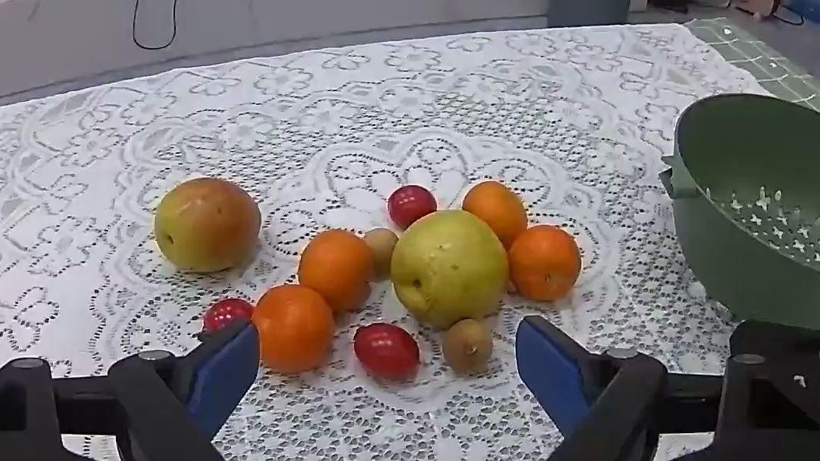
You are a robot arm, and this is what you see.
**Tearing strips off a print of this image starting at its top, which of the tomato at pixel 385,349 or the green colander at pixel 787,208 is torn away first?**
The green colander.

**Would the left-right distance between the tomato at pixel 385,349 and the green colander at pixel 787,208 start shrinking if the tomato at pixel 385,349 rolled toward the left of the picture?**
No.

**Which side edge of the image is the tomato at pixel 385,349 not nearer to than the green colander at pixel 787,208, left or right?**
Right.

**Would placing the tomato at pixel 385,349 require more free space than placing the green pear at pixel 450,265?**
No.

